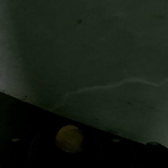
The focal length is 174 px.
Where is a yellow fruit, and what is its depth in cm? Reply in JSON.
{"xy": [68, 138], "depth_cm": 13.7}
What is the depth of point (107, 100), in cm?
16.5
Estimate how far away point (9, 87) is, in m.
0.22
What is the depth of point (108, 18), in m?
0.12
